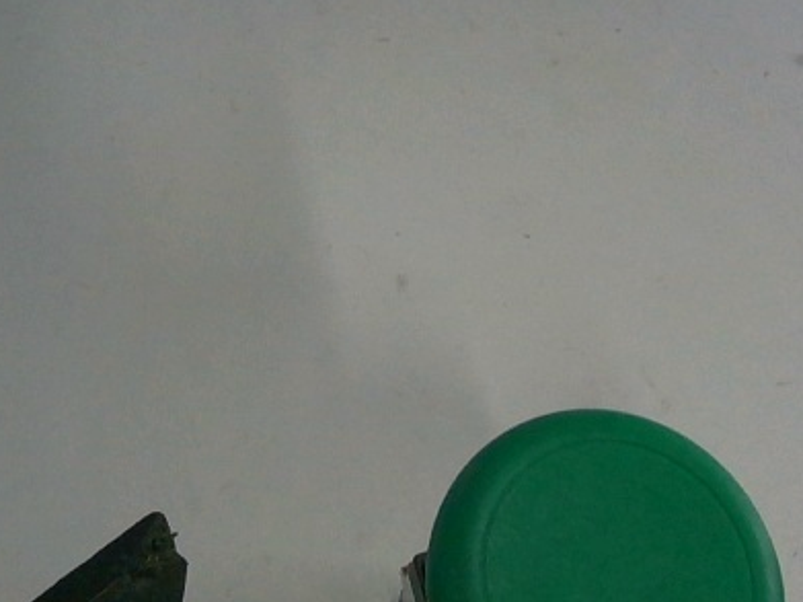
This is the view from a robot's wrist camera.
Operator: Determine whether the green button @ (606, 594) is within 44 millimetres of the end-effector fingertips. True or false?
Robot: true
